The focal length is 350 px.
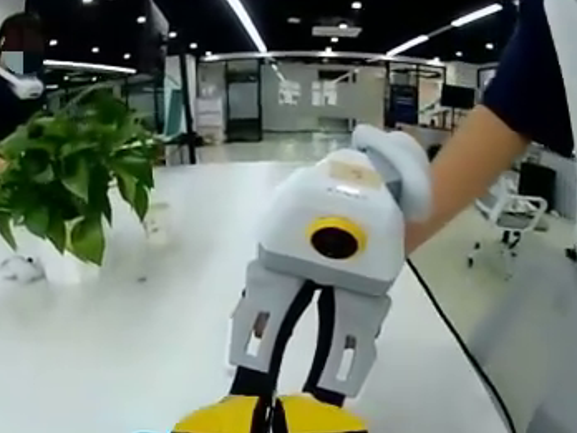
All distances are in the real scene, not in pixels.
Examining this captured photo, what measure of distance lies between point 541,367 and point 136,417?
1.454 feet

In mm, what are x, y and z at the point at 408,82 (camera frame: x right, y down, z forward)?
(2124, -2362, 5561)

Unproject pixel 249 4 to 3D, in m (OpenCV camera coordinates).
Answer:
(-0.479, -2.940, 4.163)

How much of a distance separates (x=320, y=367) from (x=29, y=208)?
46.8 cm

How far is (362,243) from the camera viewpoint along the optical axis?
17.1cm

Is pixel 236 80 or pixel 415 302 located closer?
pixel 415 302

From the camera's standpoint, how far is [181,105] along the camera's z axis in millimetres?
1704

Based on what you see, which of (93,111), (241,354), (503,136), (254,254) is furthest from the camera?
(254,254)

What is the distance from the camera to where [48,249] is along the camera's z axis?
51.6 centimetres

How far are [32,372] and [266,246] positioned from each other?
0.386m

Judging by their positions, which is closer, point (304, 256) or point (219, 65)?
point (304, 256)

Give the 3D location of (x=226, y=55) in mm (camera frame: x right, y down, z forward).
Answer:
(-1003, -2735, 5402)

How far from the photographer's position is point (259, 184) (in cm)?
127.1

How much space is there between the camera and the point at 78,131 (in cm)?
47.7

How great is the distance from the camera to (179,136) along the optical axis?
1.739 metres

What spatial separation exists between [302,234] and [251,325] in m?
0.059

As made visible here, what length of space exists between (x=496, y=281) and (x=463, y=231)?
36.08 inches

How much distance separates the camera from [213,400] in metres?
0.326

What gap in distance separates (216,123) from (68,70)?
2.621 meters

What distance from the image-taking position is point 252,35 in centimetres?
511.0

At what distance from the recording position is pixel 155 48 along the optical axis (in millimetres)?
1531

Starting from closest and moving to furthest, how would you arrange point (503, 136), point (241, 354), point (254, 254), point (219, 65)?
point (241, 354)
point (503, 136)
point (254, 254)
point (219, 65)

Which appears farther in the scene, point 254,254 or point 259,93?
point 259,93
